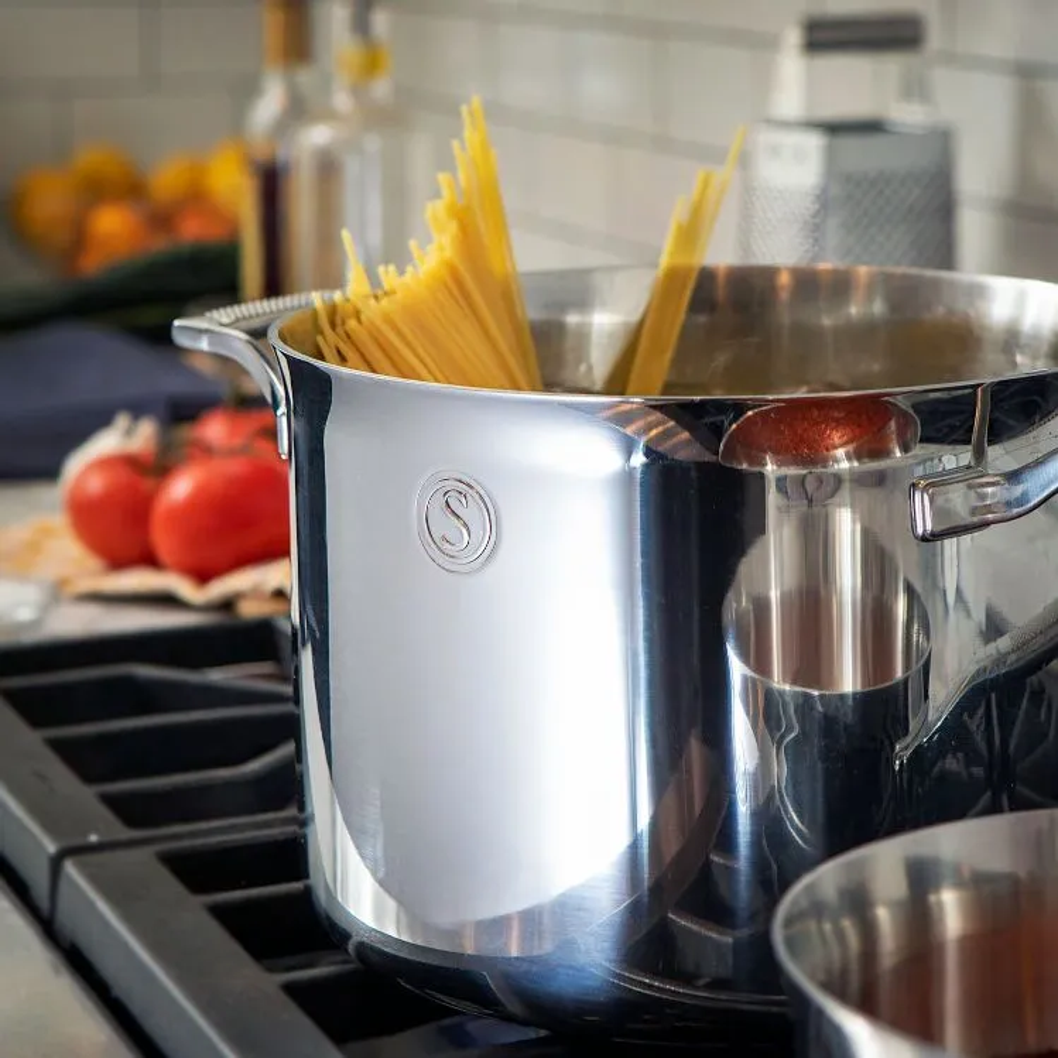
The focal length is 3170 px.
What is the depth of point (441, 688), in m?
0.97
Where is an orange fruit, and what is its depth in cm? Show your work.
Position in the image: (48, 212)
Endpoints: (38, 168), (58, 260)
Apparent size = √((58 − 38)² + (260 − 168)²) = 94 px
Physical size ≈ 8.3 cm
Depth = focal length × physical size / apparent size = 3170 × 8.3 / 94 = 279.9 cm
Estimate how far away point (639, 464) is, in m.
0.94
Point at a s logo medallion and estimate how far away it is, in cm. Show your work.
Position in the image: (455, 521)
Endpoints: (440, 473), (471, 571)
Apparent size = √((471 − 440)² + (571 − 473)²) = 103 px
Physical size ≈ 3.1 cm
Depth = focal length × physical size / apparent size = 3170 × 3.1 / 103 = 95.4 cm
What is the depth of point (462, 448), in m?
0.96
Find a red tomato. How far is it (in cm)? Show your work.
Position in the image: (221, 514)
Endpoints: (151, 543), (286, 488)
Apparent size = √((286 − 151)² + (543 − 488)²) = 146 px
Physical size ≈ 7.4 cm
Depth = focal length × physical size / apparent size = 3170 × 7.4 / 146 = 160.7 cm
